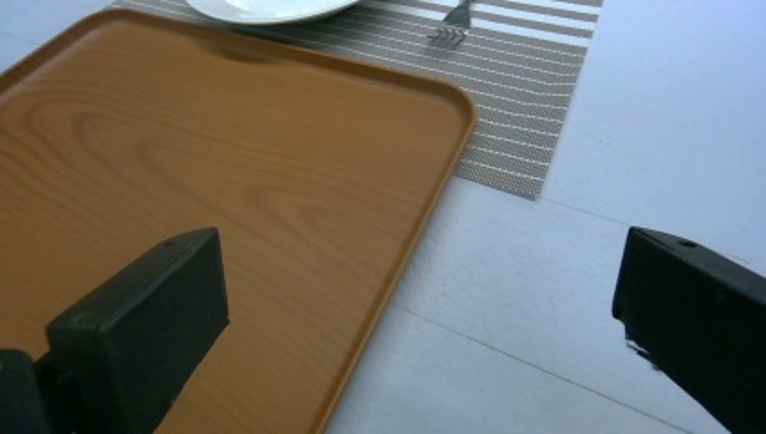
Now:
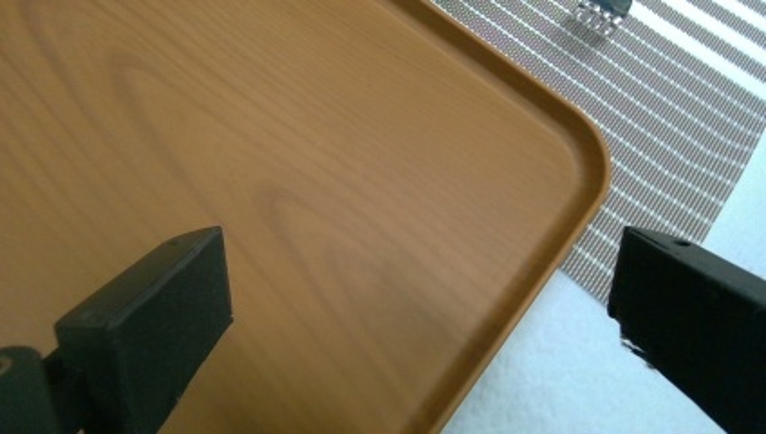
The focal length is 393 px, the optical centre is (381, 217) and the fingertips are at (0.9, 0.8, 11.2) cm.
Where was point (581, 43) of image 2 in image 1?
[444, 50]
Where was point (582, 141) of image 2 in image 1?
[456, 100]
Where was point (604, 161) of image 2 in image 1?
[471, 105]
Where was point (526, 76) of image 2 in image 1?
[406, 75]
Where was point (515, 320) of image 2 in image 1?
[429, 213]
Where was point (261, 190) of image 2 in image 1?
[248, 189]
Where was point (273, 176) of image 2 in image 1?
[255, 179]
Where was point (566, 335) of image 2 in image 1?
[481, 216]
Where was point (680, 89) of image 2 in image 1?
[519, 56]
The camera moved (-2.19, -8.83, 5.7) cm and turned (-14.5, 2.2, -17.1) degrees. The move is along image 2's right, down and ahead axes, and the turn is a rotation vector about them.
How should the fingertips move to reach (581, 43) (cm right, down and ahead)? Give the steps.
Match in image 1: (444, 50)
Lens distortion: small
With the camera's turn undone = (444, 50) rotated by (14.5, -2.2, 17.1) degrees = (506, -51)
Disparity in y = -51 − 43 = -94 px
Pixels from centre = -51 − 217 = -268 px
Depth = (focal length × move down − pixels from centre × move ahead) / disparity = (393 × (-8.83) − (-268) × 5.7) / (-94) = (-3470.19 − (-1527.6)) / (-94) = -1942.59 / (-94) = 20.7 cm
Right of the camera = (x − centre x) × depth / focal length = (581 − 381) × 20.7 / 393 = 10.5 cm
Down from the camera = (y − centre y) × depth / focal length = (43 − 217) × 20.7 / 393 = -9.2 cm
Offset = (right, down, depth) − fingertips = (10.5, -9.2, 20.7) − (0.9, 0.8, 11.2) = (9.6, -10.0, 9.5) cm
Would the fingertips close on that exact spot? no
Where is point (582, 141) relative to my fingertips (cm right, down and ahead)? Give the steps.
Match in image 1: (456, 100)
Lens distortion: small
With the camera's turn undone = (456, 100) rotated by (14.5, -2.2, 17.1) degrees = (498, 13)
Disparity in y = 13 − 141 = -128 px
Pixels from centre = 13 − 217 = -204 px
Depth = (focal length × move down − pixels from centre × move ahead) / disparity = (393 × (-8.83) − (-204) × 5.7) / (-128) = (-3470.19 − (-1162.8)) / (-128) = -2307.39 / (-128) = 18.0 cm
Right of the camera = (x − centre x) × depth / focal length = (582 − 381) × 18.0 / 393 = 9.2 cm
Down from the camera = (y − centre y) × depth / focal length = (141 − 217) × 18.0 / 393 = -3.5 cm
Offset = (right, down, depth) − fingertips = (9.2, -3.5, 18.0) − (0.9, 0.8, 11.2) = (8.3, -4.3, 6.8) cm
Would the fingertips close on that exact spot? no
